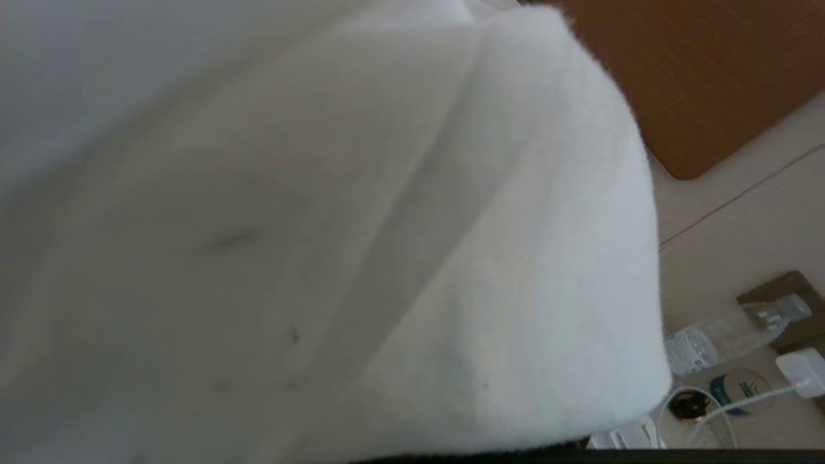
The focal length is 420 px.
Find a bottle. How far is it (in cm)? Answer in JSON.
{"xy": [735, 332], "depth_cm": 70.7}
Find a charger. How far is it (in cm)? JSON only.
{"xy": [799, 370], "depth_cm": 62.8}
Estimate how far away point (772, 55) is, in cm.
63.4
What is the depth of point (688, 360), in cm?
76.5
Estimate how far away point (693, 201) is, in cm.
76.4
